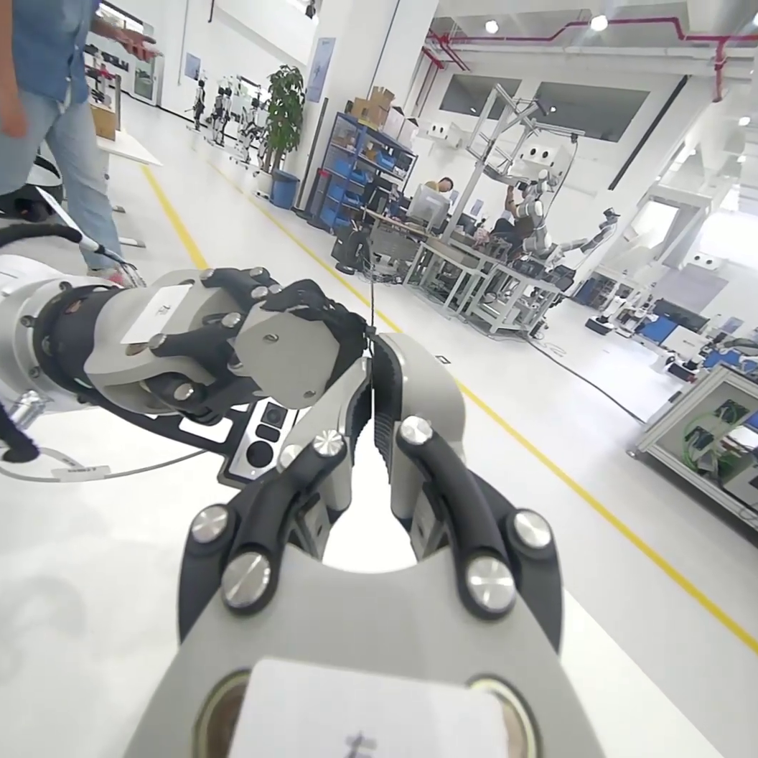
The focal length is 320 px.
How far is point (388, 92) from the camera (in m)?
4.58
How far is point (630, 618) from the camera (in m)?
1.40
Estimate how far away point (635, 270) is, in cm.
567.8
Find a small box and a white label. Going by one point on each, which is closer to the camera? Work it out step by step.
Small box: at (105, 119), depth: about 209.0 cm
White label: at (300, 709), depth: about 4.5 cm
Depths: 4.5 < 209.0
Closer: white label
